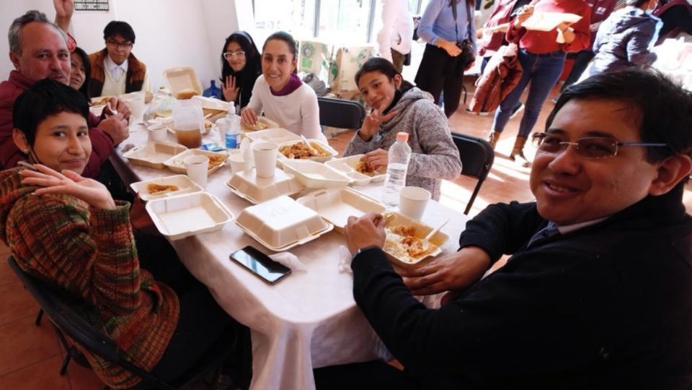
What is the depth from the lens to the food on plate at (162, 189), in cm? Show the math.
Edge pixels: (146, 188), (178, 188)
True size parallel to the image plane ≈ 12.4 cm
Size in the image = 178 - 146 = 32 px
Focal length ≈ 360 px
Distance from the camera = focal length · true size / size in the image = 360 · 12.4 / 32 = 139.5 cm
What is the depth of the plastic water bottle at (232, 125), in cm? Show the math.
Edge pixels: (232, 102), (231, 149)
True size parallel to the image plane ≈ 25.4 cm
Size in the image = √((232 - 231)² + (149 - 102)²) = 47 px
Distance from the camera = focal length · true size / size in the image = 360 · 25.4 / 47 = 194.6 cm
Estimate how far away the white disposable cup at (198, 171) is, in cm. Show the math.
Edge pixels: (201, 154), (201, 187)
True size parallel to the image plane ≈ 13.0 cm
Size in the image = 187 - 154 = 33 px
Distance from the camera = focal length · true size / size in the image = 360 · 13.0 / 33 = 141.8 cm
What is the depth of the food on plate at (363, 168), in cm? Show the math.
Edge pixels: (357, 162), (371, 175)
True size parallel to the image plane ≈ 9.0 cm
Size in the image = √((371 - 357)² + (175 - 162)²) = 19 px
Distance from the camera = focal length · true size / size in the image = 360 · 9.0 / 19 = 170.5 cm
